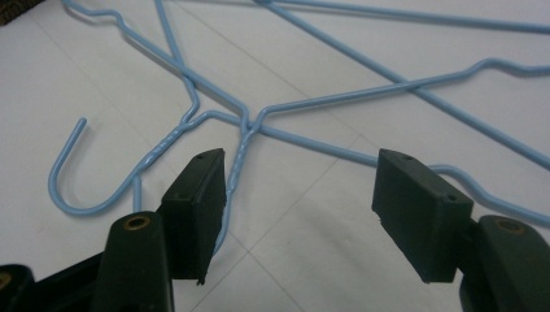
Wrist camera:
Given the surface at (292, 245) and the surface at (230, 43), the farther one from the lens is the surface at (230, 43).
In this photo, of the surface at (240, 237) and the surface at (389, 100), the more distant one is the surface at (389, 100).
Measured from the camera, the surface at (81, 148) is 18.2 cm away.
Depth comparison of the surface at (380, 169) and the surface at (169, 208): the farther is the surface at (380, 169).
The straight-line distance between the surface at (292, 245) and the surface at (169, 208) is 9.1 cm.
